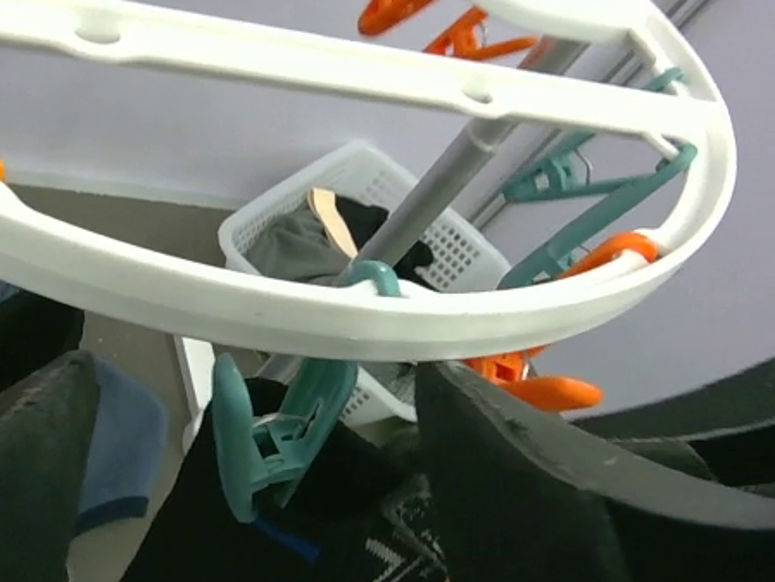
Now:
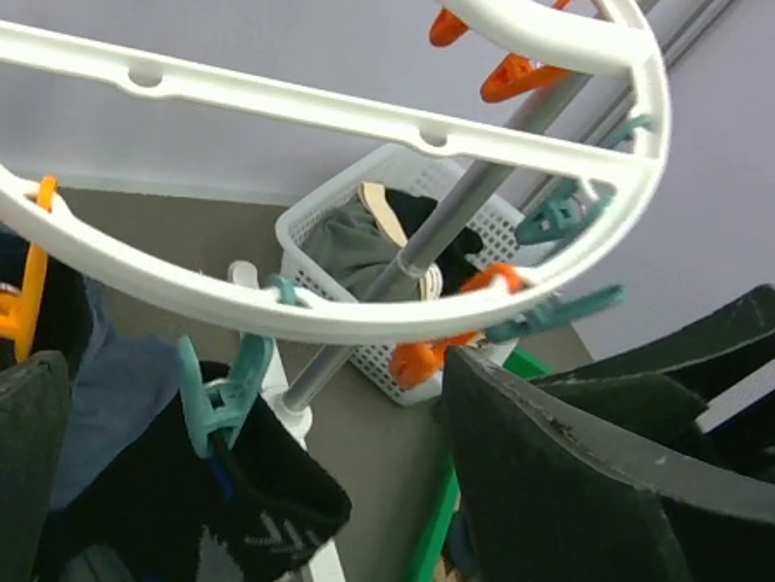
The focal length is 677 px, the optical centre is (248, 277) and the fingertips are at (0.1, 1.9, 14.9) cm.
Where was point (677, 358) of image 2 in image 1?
[707, 423]
